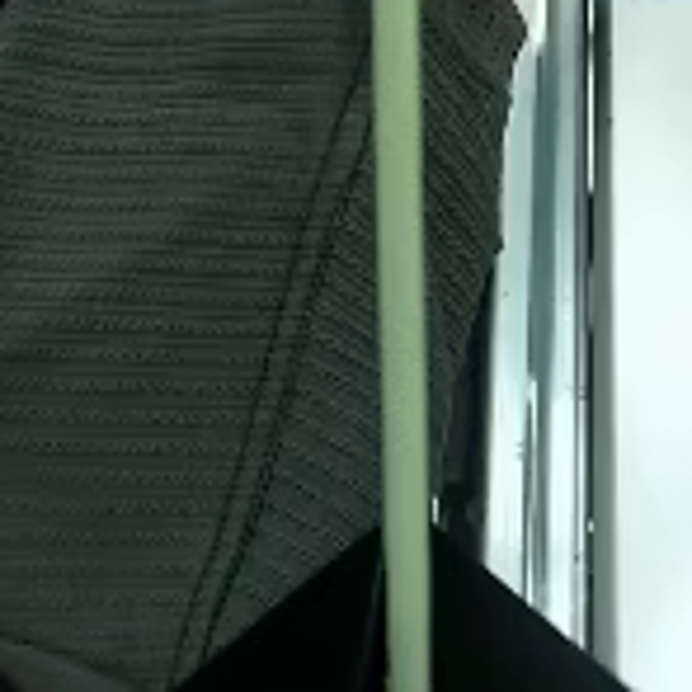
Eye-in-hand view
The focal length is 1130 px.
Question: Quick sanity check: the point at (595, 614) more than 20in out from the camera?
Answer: No.

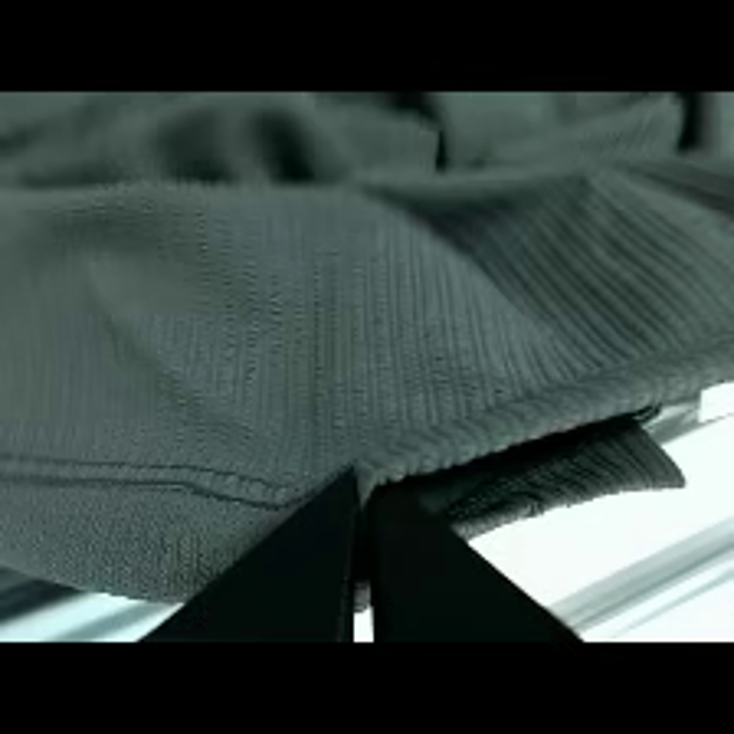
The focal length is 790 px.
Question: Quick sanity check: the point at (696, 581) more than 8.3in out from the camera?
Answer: Yes.

